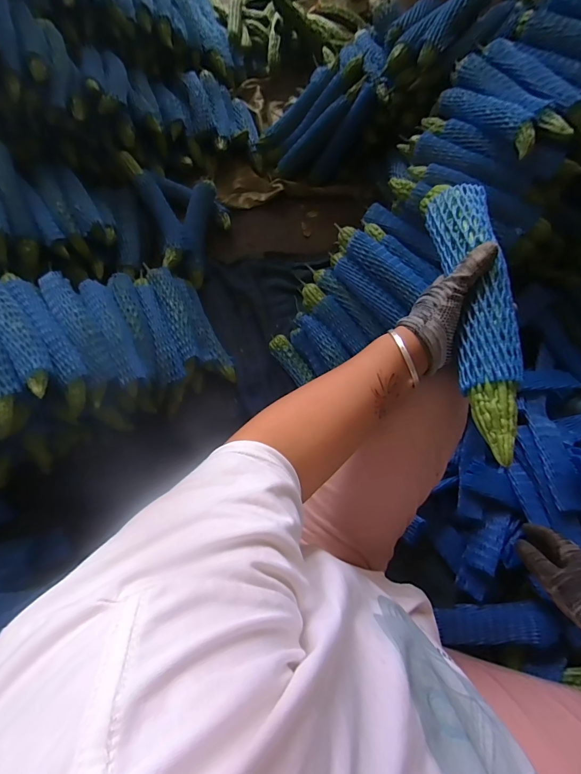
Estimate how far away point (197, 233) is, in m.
0.915
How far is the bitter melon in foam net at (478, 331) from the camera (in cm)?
38.1
